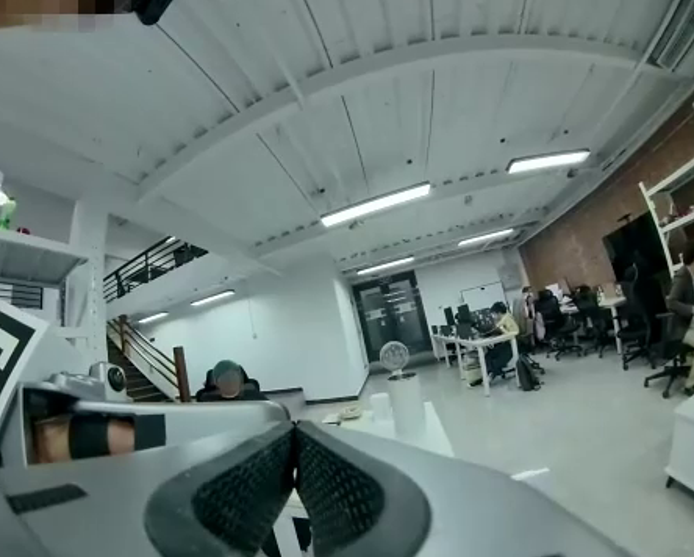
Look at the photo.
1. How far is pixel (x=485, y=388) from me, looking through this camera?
111.6 in
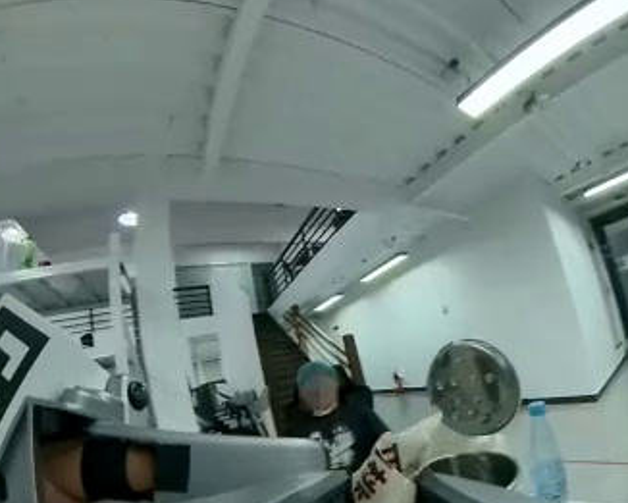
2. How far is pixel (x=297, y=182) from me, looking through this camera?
104.5 in
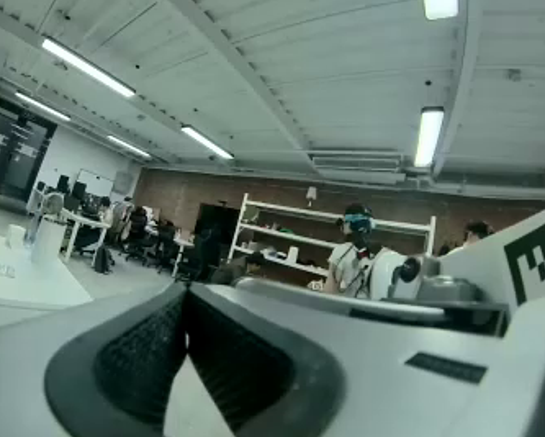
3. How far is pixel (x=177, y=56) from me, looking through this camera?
82.5 in
